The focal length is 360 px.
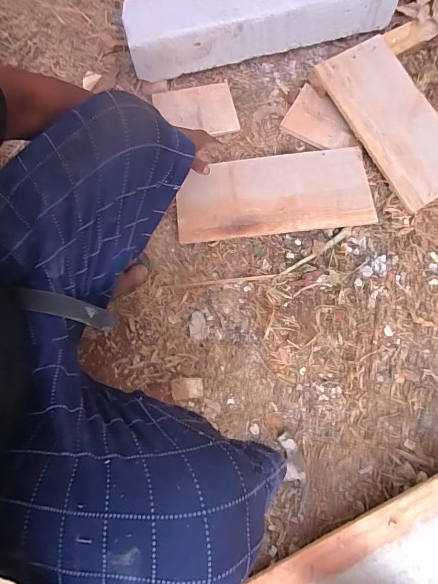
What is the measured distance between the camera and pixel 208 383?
27.15 inches

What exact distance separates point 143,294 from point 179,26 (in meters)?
0.610

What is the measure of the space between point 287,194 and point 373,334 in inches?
12.85

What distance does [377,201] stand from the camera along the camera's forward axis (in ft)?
2.557

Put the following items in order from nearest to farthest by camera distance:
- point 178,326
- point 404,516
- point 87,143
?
1. point 87,143
2. point 404,516
3. point 178,326

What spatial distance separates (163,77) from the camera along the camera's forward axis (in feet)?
2.772

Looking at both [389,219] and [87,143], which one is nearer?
[87,143]

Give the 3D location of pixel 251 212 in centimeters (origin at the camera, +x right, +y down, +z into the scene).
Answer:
(6.7, -16.7, 74.6)

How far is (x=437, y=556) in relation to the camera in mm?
560

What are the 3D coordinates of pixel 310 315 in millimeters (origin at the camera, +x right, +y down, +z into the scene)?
(179, 45, 721)

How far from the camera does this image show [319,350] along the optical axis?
0.702 meters

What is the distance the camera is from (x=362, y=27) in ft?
2.785

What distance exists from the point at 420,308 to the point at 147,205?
1.921ft

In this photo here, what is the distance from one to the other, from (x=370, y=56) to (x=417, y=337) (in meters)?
0.629

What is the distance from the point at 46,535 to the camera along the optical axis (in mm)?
282

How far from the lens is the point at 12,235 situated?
1.276ft

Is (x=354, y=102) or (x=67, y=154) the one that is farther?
(x=354, y=102)

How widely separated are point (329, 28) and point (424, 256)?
1.925 ft

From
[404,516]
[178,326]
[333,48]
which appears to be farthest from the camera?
[333,48]

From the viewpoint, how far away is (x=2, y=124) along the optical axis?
1.133ft

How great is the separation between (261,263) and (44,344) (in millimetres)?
467

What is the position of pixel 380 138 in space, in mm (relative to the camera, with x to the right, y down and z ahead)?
(352, -335, 781)

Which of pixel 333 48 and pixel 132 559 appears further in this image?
pixel 333 48
